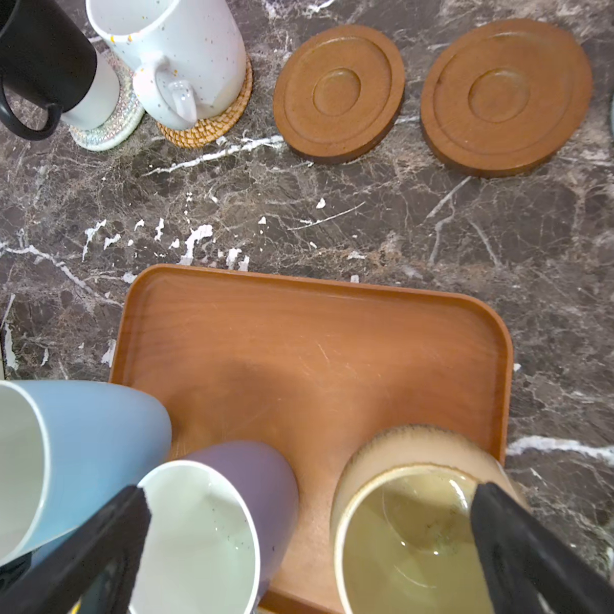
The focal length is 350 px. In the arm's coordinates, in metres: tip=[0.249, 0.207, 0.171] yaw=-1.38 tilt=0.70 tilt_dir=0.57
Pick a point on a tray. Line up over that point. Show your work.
Tray: pixel (298, 346)
Spot straight below the gripper: (369, 422)
Error right in the picture ≈ -0.053 m
Error up in the picture ≈ 0.052 m
Picture right, in the arm's axes = (cos(yaw), sin(yaw)) = (cos(-1.38), sin(-1.38)) = (0.190, -0.982)
Picture up, in the arm's axes = (-sin(yaw), cos(yaw)) = (0.982, 0.190)
Move = error right · picture right + error up · picture up = -0.053 · (0.190, -0.982) + 0.052 · (0.982, 0.190) = (0.041, 0.062) m
Goal = tip + move = (0.249, 0.207) + (0.041, 0.062) = (0.290, 0.269) m
Length of the move = √(0.041² + 0.062²) = 0.074 m
Already lined up (within 0.02 m)? 0.074 ≥ 0.02, so no
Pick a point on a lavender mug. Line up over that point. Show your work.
Lavender mug: pixel (244, 467)
Spot straight below the gripper: (369, 422)
Error right in the picture ≈ -0.067 m
Error up in the picture ≈ -0.018 m
Picture right, in the arm's axes = (cos(yaw), sin(yaw)) = (cos(-1.38), sin(-1.38)) = (0.190, -0.982)
Picture up, in the arm's axes = (-sin(yaw), cos(yaw)) = (0.982, 0.190)
Move = error right · picture right + error up · picture up = -0.067 · (0.190, -0.982) + (-0.018) · (0.982, 0.190) = (-0.030, 0.062) m
Goal = tip + move = (0.249, 0.207) + (-0.030, 0.062) = (0.219, 0.269) m
Length of the move = √((-0.030)² + 0.062²) = 0.069 m
Already lined up (within 0.02 m)? 0.069 ≥ 0.02, so no
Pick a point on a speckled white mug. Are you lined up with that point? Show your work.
Speckled white mug: pixel (180, 47)
Spot straight below the gripper: (369, 422)
Error right in the picture ≈ -0.114 m
Error up in the picture ≈ 0.243 m
Picture right, in the arm's axes = (cos(yaw), sin(yaw)) = (cos(-1.38), sin(-1.38)) = (0.190, -0.982)
Picture up, in the arm's axes = (-sin(yaw), cos(yaw)) = (0.982, 0.190)
Move = error right · picture right + error up · picture up = -0.114 · (0.190, -0.982) + 0.243 · (0.982, 0.190) = (0.217, 0.158) m
Goal = tip + move = (0.249, 0.207) + (0.217, 0.158) = (0.466, 0.365) m
Length of the move = √(0.217² + 0.158²) = 0.268 m
Lined up (within 0.02 m)? 0.268 ≥ 0.02, so no
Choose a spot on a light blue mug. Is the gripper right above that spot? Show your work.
Light blue mug: pixel (95, 425)
Spot straight below the gripper: (369, 422)
Error right in the picture ≈ -0.138 m
Error up in the picture ≈ 0.006 m
Picture right, in the arm's axes = (cos(yaw), sin(yaw)) = (cos(-1.38), sin(-1.38)) = (0.190, -0.982)
Picture up, in the arm's axes = (-sin(yaw), cos(yaw)) = (0.982, 0.190)
Move = error right · picture right + error up · picture up = -0.138 · (0.190, -0.982) + 0.006 · (0.982, 0.190) = (-0.020, 0.137) m
Goal = tip + move = (0.249, 0.207) + (-0.020, 0.137) = (0.229, 0.344) m
Length of the move = √((-0.020)² + 0.137²) = 0.138 m
Lined up (within 0.02 m)? 0.138 ≥ 0.02, so no
